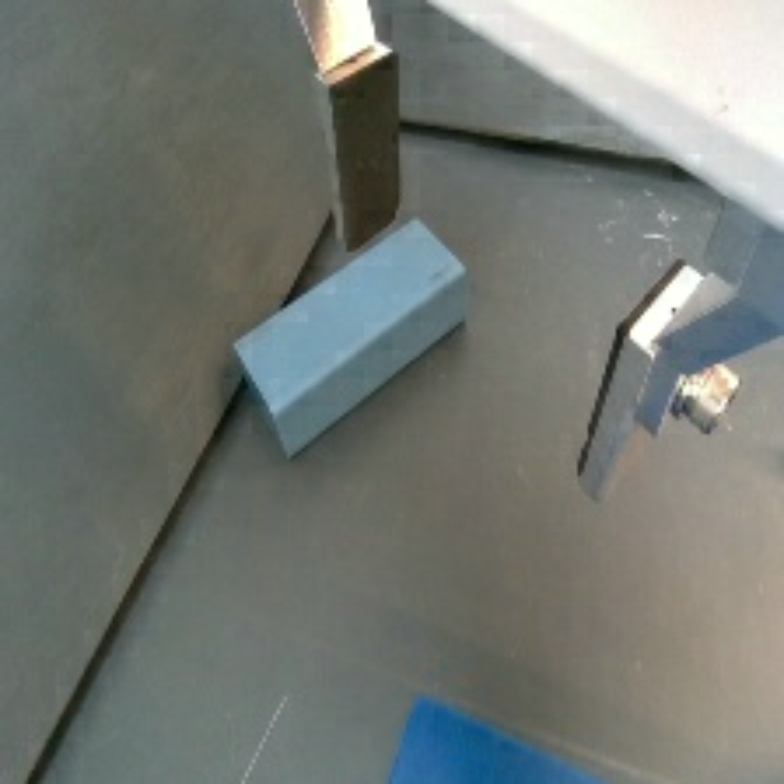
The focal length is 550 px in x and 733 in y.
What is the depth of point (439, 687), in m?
0.191
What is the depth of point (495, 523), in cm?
22.0
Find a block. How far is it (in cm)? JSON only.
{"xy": [344, 337], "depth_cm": 23.6}
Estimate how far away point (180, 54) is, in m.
0.257
